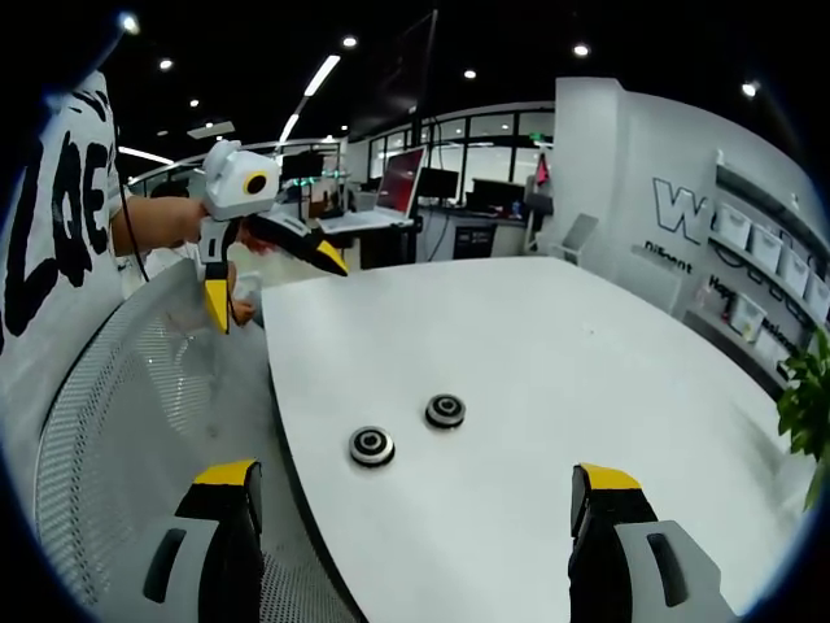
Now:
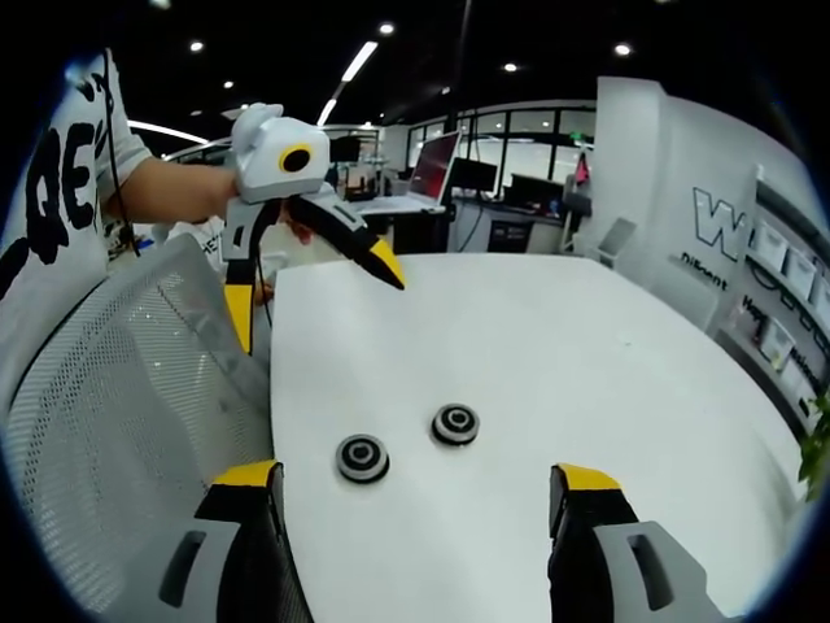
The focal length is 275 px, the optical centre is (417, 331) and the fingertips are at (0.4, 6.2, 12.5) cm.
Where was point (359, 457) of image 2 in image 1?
[369, 444]
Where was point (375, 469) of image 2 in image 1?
[383, 453]
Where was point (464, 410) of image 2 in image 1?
[452, 398]
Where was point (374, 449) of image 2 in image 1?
[381, 437]
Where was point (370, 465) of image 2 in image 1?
[379, 450]
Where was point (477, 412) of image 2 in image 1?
[463, 399]
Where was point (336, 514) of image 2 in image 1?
[354, 496]
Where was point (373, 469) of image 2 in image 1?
[381, 454]
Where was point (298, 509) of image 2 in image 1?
[320, 495]
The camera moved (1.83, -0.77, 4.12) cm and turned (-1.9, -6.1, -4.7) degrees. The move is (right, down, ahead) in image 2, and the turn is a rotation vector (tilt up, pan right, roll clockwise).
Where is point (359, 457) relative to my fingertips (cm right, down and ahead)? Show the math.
Match in image 1: (369, 444)
Lens distortion: small
With the camera's turn undone = (369, 444) rotated by (1.9, 6.1, 4.7) degrees = (391, 429)
Parallax in x = 391 - 359 = 32 px
Pixels from centre = 391 - 417 = -26 px
Depth = (focal length × move right - pixels from centre × move ahead) / parallax = (275 × 1.83 - (-26) × 4.12) / 32 = (503.25 - (-107.12)) / 32 = 610.37 / 32 = 19.1 cm
Right of the camera ≈ -4.4 cm
Down from the camera ≈ 9.6 cm
From the fingertips = (right, down, depth) - fingertips = (-4.4, 9.6, 19.1) - (0.4, 6.2, 12.5) = (-4.8, 3.4, 6.6) cm
Between the fingers? no
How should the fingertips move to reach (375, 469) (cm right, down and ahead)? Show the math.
Match in image 1: (383, 453)
Lens distortion: too large to triangulate
Estimated depth ≈ 19.3 cm
Right of the camera ≈ -3.2 cm
Down from the camera ≈ 10.7 cm
From the fingertips = (right, down, depth) - fingertips = (-3.2, 10.7, 19.3) - (0.4, 6.2, 12.5) = (-3.6, 4.5, 6.8) cm
Between the fingers? no
